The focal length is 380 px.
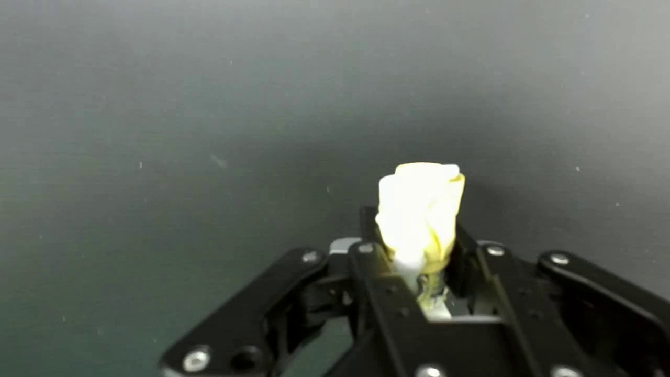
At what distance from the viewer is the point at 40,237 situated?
0.28 m

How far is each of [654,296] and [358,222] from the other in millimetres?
147

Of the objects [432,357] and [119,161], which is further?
[119,161]

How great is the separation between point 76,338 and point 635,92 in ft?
1.37

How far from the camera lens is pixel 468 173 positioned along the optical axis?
208mm

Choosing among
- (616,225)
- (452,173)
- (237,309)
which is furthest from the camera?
(616,225)

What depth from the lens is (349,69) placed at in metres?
0.20

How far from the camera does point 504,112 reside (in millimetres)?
193

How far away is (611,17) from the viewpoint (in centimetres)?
17.1

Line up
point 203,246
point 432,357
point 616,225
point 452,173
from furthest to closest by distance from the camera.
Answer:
1. point 203,246
2. point 616,225
3. point 452,173
4. point 432,357

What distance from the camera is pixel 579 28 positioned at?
0.17 meters

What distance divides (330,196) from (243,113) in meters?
0.07

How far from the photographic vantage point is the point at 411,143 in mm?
208

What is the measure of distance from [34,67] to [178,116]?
0.09m

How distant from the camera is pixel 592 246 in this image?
0.21 metres

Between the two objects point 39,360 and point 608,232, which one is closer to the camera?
point 608,232

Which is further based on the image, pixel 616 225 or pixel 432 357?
pixel 616 225

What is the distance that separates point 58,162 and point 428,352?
0.901ft

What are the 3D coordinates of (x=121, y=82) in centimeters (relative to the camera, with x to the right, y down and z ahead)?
(-12.6, -6.3, 22.4)

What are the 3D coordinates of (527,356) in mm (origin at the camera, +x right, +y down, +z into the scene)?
(37, 32, 75)

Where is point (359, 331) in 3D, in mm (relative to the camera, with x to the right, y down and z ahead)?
(6, 39, 106)

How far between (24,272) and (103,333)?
77mm

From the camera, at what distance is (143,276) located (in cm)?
27.9
